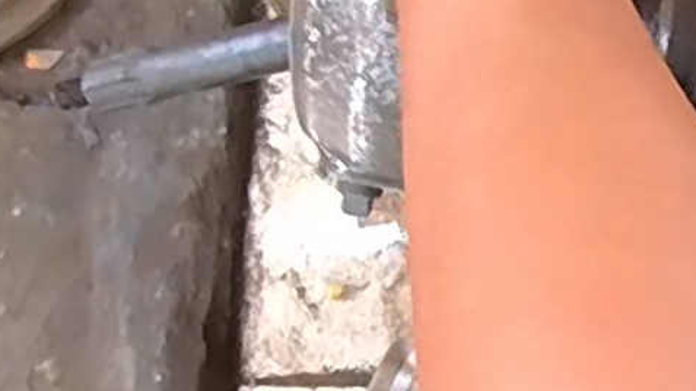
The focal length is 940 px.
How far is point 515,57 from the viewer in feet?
0.576

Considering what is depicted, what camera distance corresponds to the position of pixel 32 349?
2.103 ft

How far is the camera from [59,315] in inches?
25.59

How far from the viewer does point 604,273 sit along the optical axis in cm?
13.9

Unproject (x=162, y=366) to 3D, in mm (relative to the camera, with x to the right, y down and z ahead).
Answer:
(-120, 112, 620)

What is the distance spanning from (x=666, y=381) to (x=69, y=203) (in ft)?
1.973

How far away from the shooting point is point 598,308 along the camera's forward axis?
0.443 ft

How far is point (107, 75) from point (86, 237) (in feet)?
0.729

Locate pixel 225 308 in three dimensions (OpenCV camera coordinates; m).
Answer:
(-0.084, 0.078, 0.652)

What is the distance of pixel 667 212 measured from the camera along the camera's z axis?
0.486 feet

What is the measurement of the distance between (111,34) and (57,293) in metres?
0.204

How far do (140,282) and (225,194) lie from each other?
0.086 metres

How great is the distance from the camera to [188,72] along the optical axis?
455 millimetres

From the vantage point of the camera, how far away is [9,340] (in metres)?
0.645

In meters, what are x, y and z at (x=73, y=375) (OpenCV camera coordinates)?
(-0.181, 0.119, 0.633)

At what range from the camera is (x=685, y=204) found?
151mm

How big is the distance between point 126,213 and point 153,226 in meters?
0.024

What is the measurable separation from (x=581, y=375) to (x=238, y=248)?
1.809 feet
